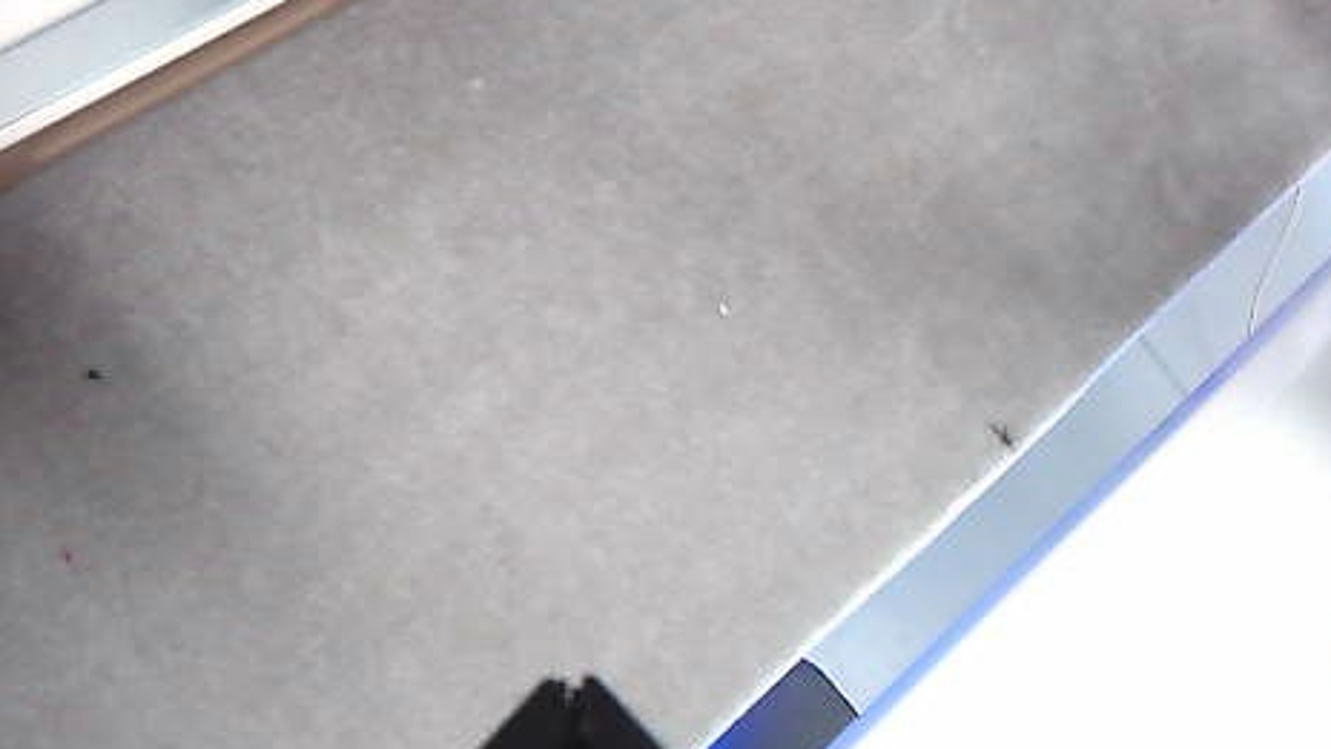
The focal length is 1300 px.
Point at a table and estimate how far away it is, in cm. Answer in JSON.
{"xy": [491, 400], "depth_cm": 37.8}
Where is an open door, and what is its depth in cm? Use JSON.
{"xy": [61, 10], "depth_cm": 32.8}
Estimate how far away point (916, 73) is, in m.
0.447
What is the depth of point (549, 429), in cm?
37.9
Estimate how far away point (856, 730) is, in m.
0.385
